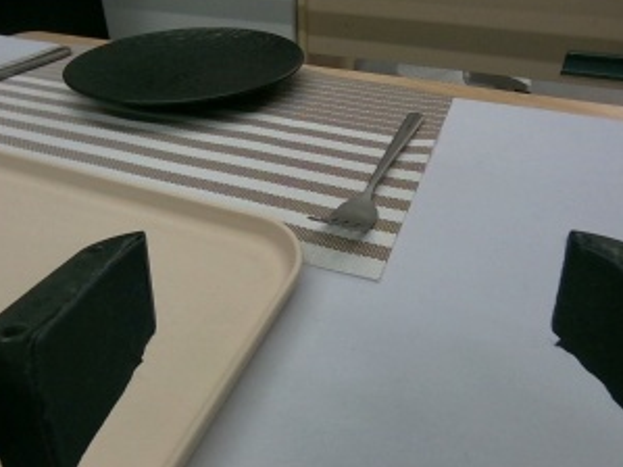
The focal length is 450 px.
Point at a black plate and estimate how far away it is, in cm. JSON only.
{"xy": [192, 65], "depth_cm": 42.9}
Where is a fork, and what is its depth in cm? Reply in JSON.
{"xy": [355, 213], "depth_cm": 25.2}
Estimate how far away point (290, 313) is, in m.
0.195
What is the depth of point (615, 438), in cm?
15.2
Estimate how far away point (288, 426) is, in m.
0.155
